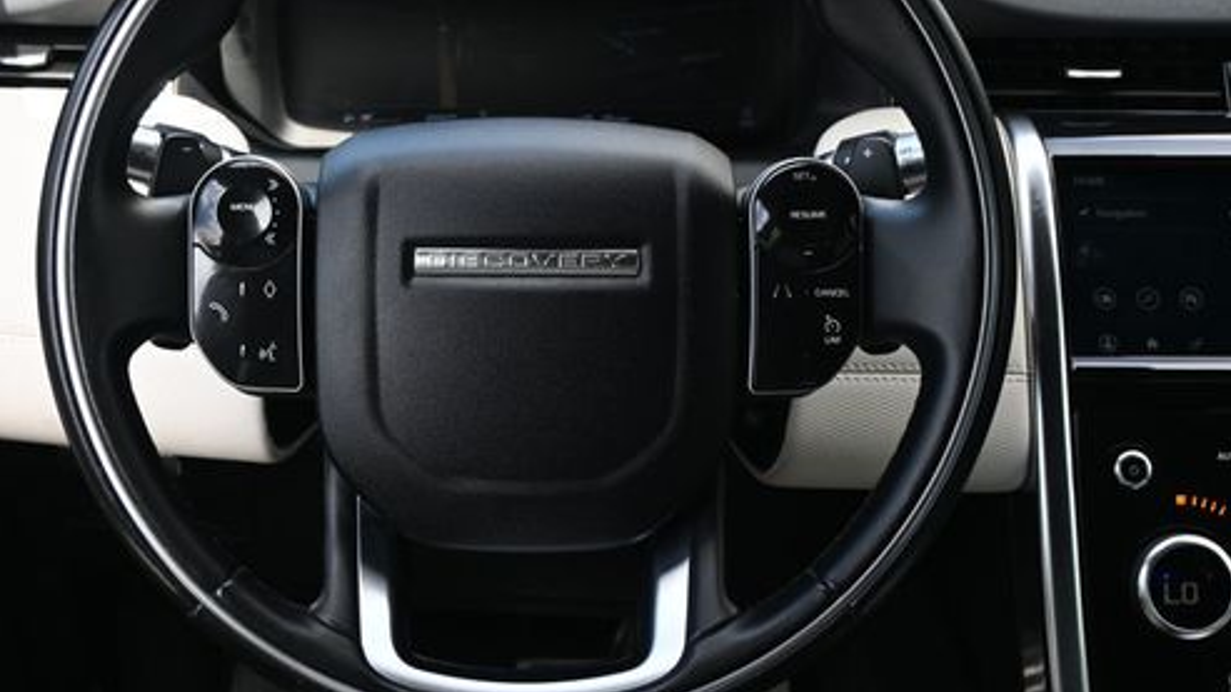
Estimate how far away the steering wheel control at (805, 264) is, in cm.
71.6
